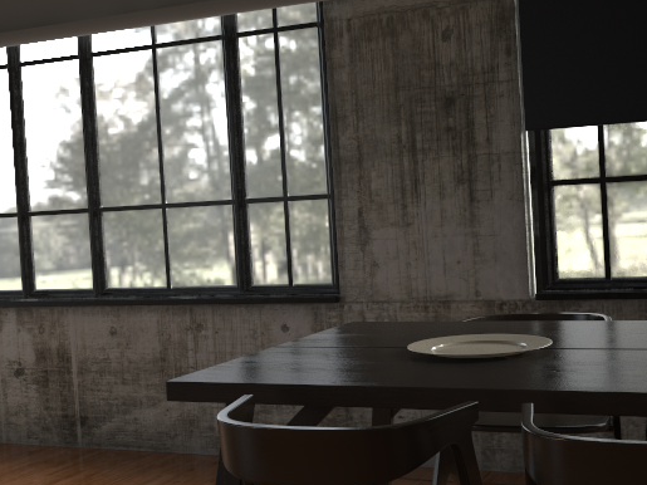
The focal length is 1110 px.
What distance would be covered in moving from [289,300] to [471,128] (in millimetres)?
1507

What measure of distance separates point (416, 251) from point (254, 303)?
42.8 inches

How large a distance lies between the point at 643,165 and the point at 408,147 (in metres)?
1.29

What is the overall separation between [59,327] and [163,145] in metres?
1.46

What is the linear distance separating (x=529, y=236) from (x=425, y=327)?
1511mm

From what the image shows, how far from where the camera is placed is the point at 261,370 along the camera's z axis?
155 inches

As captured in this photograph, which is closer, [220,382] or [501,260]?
[220,382]

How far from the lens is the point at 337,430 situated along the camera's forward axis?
9.65 ft

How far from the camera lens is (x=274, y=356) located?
427cm

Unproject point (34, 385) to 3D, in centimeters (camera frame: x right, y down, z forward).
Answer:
(-199, 98, 764)

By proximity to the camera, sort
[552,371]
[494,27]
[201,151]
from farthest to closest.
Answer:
[201,151], [494,27], [552,371]

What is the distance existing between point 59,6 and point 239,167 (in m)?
1.67

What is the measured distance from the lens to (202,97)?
705 centimetres

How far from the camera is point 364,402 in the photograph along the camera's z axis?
11.5 ft

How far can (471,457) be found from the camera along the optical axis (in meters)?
3.19

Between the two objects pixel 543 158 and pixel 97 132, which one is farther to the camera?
pixel 97 132

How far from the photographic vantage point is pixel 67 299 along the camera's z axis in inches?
295

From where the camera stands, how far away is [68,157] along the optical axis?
7523 millimetres

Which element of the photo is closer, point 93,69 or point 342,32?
point 342,32

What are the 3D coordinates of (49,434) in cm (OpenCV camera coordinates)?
(-188, 131, 761)

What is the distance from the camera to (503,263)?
6.20 metres

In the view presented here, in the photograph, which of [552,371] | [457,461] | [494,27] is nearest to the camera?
[457,461]

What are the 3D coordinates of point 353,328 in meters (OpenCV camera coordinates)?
(0.13, 0.39, 5.00)
